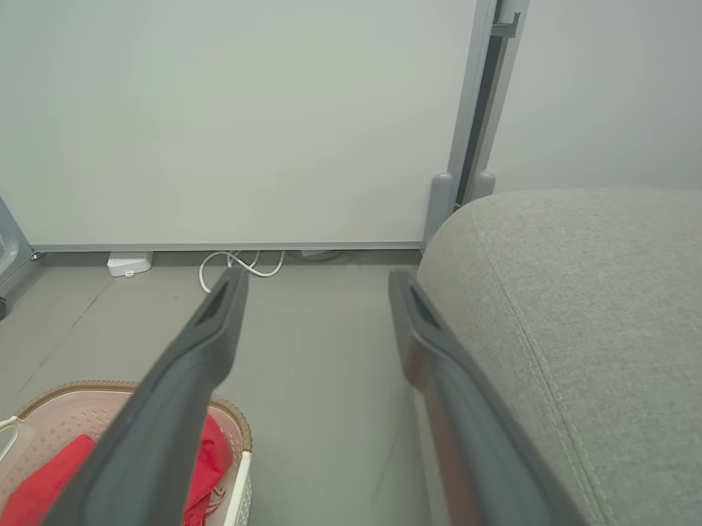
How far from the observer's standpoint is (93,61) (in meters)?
0.551

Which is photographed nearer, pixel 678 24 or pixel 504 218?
pixel 504 218

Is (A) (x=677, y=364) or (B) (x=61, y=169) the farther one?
(B) (x=61, y=169)

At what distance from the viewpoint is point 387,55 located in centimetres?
57.4

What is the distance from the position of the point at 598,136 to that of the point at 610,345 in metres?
0.589

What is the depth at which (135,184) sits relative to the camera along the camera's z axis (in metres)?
0.691

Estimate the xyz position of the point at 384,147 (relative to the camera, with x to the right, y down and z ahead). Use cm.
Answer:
(6.0, -21.3, 66.7)

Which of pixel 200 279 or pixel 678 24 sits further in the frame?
pixel 200 279

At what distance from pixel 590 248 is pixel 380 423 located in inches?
15.45

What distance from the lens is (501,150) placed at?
2.235 feet

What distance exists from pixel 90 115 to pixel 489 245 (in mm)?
707

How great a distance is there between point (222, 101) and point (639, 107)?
72.1 cm

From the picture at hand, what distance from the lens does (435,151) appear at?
0.677 m

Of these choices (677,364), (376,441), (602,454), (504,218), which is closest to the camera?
(602,454)

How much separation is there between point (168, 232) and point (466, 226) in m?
0.648

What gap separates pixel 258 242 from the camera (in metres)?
0.790

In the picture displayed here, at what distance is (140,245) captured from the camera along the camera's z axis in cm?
78.5

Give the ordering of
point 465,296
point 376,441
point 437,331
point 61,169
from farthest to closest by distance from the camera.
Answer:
point 61,169 → point 376,441 → point 465,296 → point 437,331

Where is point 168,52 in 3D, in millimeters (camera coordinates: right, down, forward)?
(-298, -346, 552)

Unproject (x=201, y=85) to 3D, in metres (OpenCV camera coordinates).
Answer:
(-0.255, -0.305, 0.585)

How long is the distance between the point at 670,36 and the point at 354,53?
19.51 inches

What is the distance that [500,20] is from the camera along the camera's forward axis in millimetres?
554

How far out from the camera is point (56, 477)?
38.3cm
